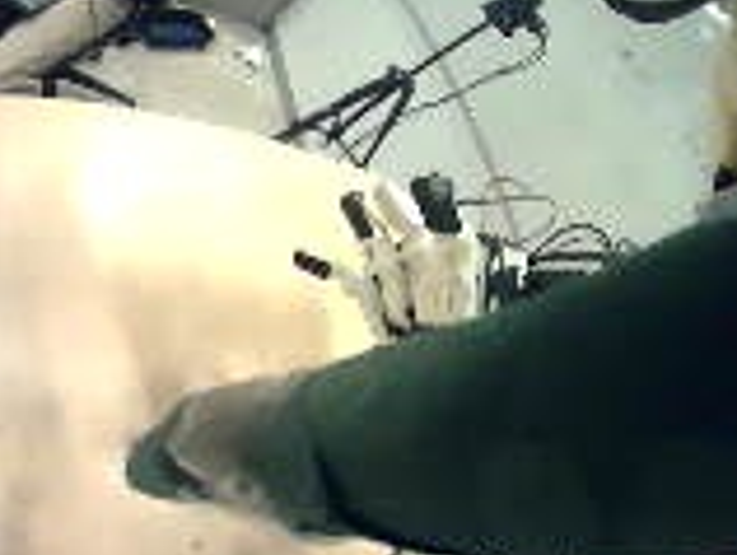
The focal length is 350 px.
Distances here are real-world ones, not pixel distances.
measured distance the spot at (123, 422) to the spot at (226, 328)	17.2 cm
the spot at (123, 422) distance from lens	28.0 cm
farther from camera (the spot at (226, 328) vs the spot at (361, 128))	the spot at (361, 128)
